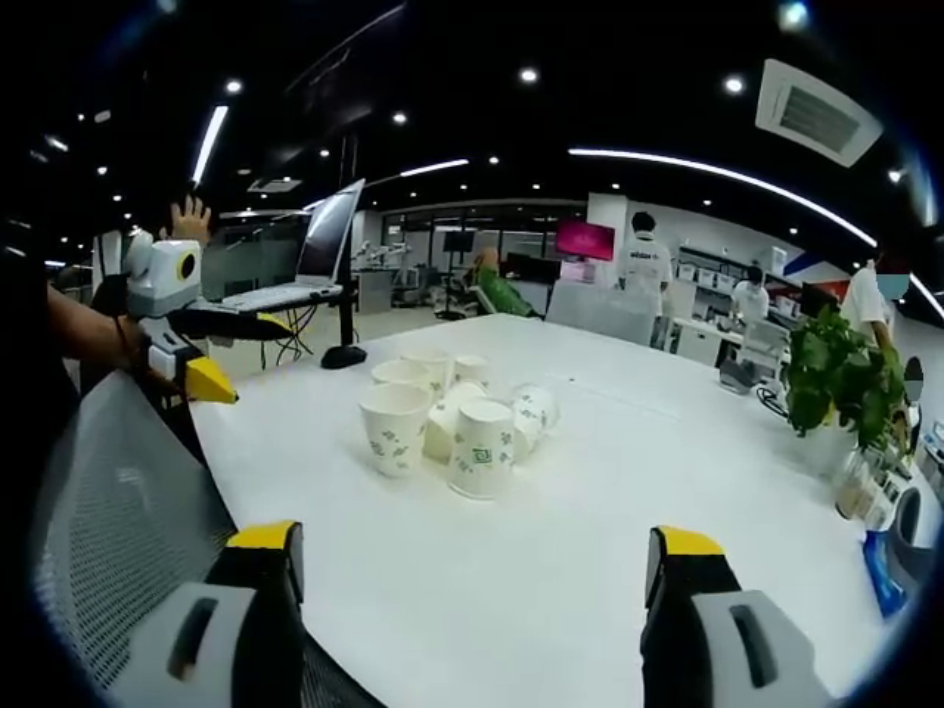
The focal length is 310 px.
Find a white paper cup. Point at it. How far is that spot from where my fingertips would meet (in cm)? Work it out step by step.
Where the fingertips would meet: pixel (498, 506), depth ≈ 12.8 cm
White paper cup: pixel (444, 413), depth ≈ 34.0 cm
Ahead = object depth − fingertip depth = 34.0 − 12.8 = 21.2 cm
Right of the fingertips ≈ -4.2 cm
Down from the fingertips ≈ -1.8 cm
Total distance = √(ahead² + right² + down²) = √(21.2² + (-4.2)² + (-1.8)²) = 21.7 cm
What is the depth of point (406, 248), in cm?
496.1
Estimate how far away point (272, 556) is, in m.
0.06
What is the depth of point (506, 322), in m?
1.18
